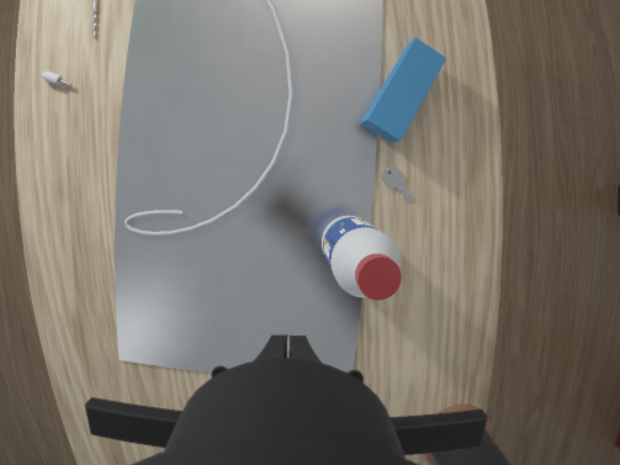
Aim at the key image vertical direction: Up
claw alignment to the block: Right by 10.3 cm, then up by 14.8 cm
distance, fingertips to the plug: 37.9 cm
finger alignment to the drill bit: Left by 21.1 cm, then up by 25.1 cm
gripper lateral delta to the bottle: Right by 5.0 cm
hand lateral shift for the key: Right by 10.4 cm
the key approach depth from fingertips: 23.9 cm
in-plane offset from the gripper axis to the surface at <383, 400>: Right by 10.6 cm, then down by 18.2 cm
